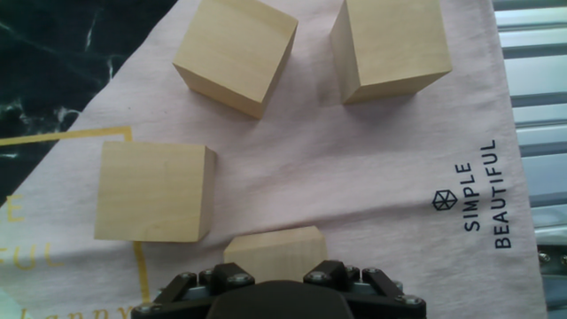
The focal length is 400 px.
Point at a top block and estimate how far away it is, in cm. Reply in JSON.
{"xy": [391, 50], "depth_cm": 25.5}
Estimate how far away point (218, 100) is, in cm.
29.7
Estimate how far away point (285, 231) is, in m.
0.285
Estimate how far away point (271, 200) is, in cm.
29.9
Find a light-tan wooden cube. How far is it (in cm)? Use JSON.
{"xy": [276, 255], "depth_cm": 24.1}
